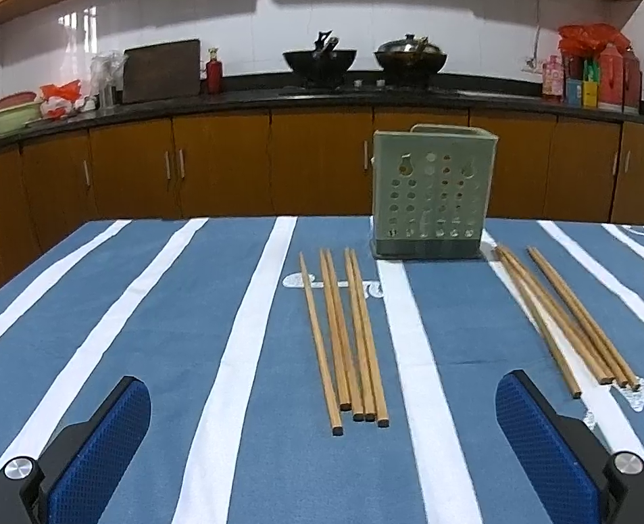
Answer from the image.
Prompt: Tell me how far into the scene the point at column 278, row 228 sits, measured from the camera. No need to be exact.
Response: about 22 inches

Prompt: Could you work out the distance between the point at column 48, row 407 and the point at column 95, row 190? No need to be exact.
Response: about 61 inches

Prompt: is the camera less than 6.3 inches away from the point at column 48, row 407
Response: no

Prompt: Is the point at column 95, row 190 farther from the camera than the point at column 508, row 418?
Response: yes

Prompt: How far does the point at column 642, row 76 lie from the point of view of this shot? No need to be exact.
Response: about 63 inches

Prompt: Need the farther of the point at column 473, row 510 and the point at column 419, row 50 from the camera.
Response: the point at column 419, row 50

